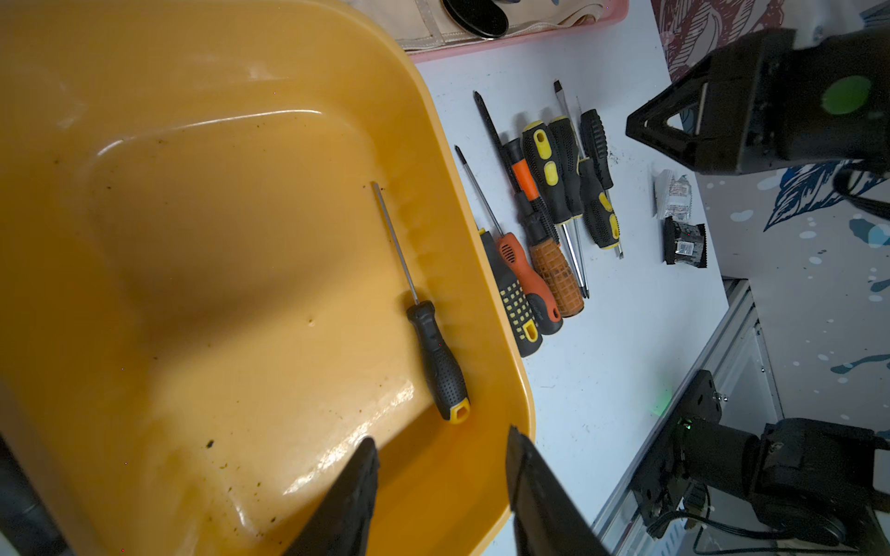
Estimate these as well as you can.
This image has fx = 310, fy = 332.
Q1. How far must the end effector travel sideways and vertically to aim directly at the black grip @ (561, 126)? In cm, please. No need to be exact. Answer in a sentence.
A1. To aim the arm at the black grip @ (561, 126), jog it 10 cm to the right and 7 cm up.

Q2. distance from fingertips to the screwdriver @ (443, 373)? In cm, please. No need to be exact. Answer in a sentence.
A2. The Euclidean distance from the gripper fingertips to the screwdriver @ (443, 373) is 10 cm.

Q3. Along the approach axis only, how far from the fingertips to the black grip @ (561, 126)? In cm, please. No need to be exact. Answer in a sentence.
A3. Along where the gripper points, the separation between its tips and the black grip @ (561, 126) is 23 cm.

